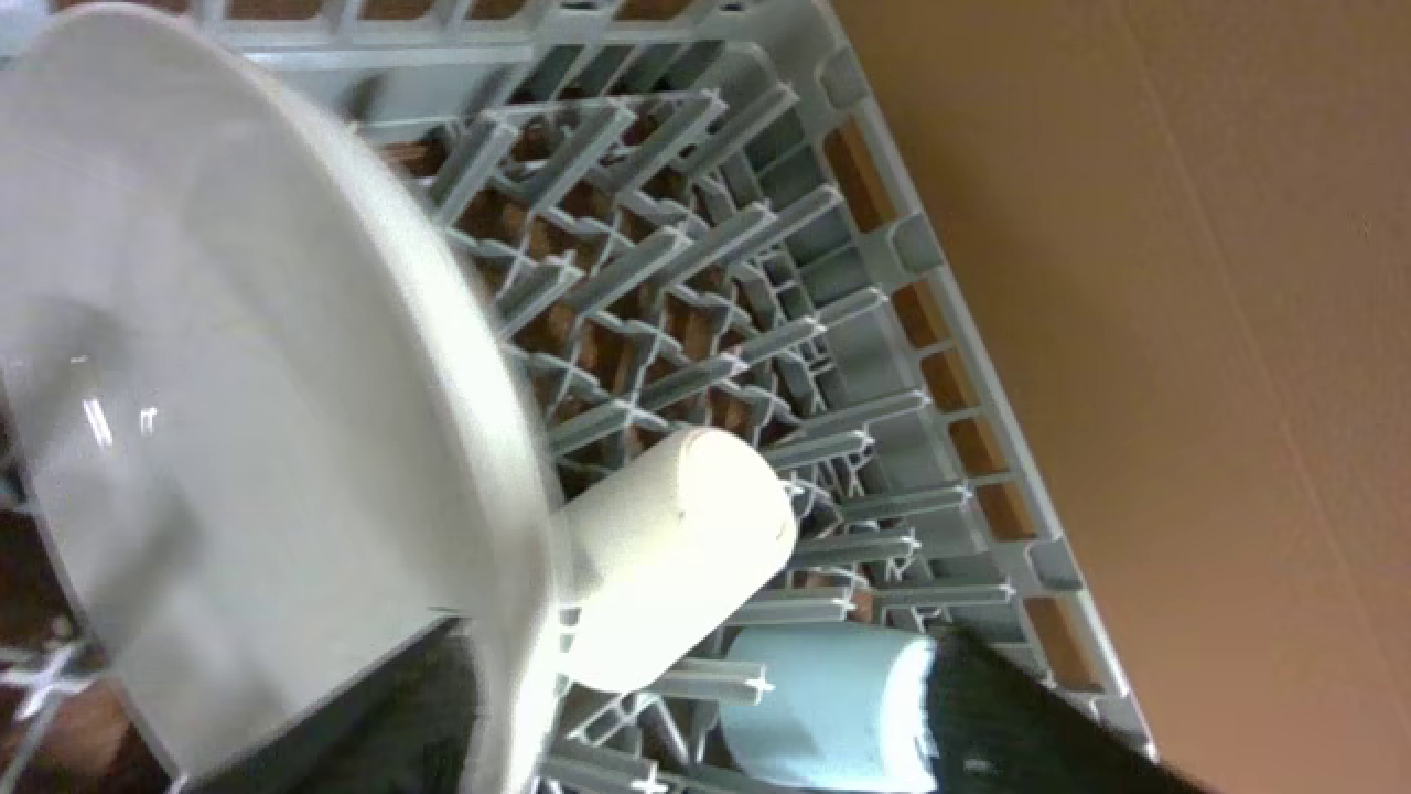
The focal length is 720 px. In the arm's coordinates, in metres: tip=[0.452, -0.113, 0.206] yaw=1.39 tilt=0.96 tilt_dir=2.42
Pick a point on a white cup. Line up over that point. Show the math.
White cup: pixel (671, 550)
Where the gripper would land: (347, 653)
Gap right in the image ≈ 0.078 m
Gap up in the image ≈ 0.034 m
Image right, in the arm's axes = (cos(yaw), sin(yaw)) = (cos(1.39), sin(1.39)) = (0.180, 0.984)
Image up, in the arm's axes = (-sin(yaw), cos(yaw)) = (-0.984, 0.180)
Move = gap right × image right + gap up × image up = 0.078 × (0.180, 0.984) + 0.034 × (-0.984, 0.180) = (-0.019, 0.083) m
Target = tip + move = (0.452, -0.113) + (-0.019, 0.083) = (0.433, -0.030) m
Length of the move = √((-0.019)² + 0.083²) = 0.085 m
Already lined up (within 0.02 m)? 0.085 ≥ 0.02, so no
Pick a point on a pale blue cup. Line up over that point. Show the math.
Pale blue cup: pixel (827, 695)
Where the gripper would land: (347, 653)
Gap right in the image ≈ 0.162 m
Gap up in the image ≈ -0.014 m
Image right, in the arm's axes = (cos(yaw), sin(yaw)) = (cos(1.39), sin(1.39)) = (0.180, 0.984)
Image up, in the arm's axes = (-sin(yaw), cos(yaw)) = (-0.984, 0.180)
Move = gap right × image right + gap up × image up = 0.162 × (0.180, 0.984) + (-0.014) × (-0.984, 0.180) = (0.043, 0.157) m
Target = tip + move = (0.452, -0.113) + (0.043, 0.157) = (0.495, 0.044) m
Length of the move = √(0.043² + 0.157²) = 0.163 m
Already lined up (within 0.02 m)? 0.163 ≥ 0.02, so no
